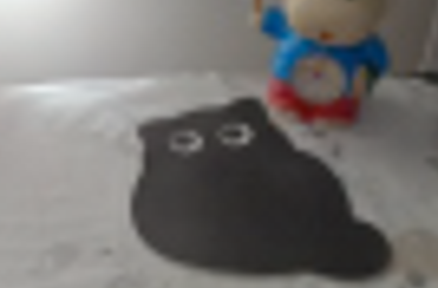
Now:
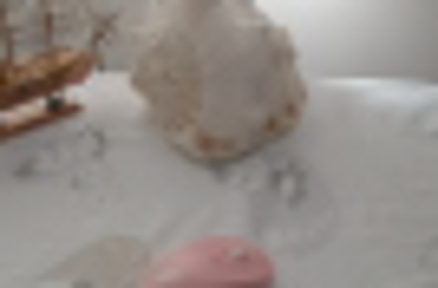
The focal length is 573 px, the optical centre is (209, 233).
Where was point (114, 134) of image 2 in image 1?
out of view
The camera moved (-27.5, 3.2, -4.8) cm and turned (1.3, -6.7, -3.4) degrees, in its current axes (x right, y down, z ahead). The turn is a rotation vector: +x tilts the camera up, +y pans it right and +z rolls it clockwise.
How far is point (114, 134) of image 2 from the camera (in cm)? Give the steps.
In image 1: out of view, so can't triangulate
Depth ≈ 62.1 cm
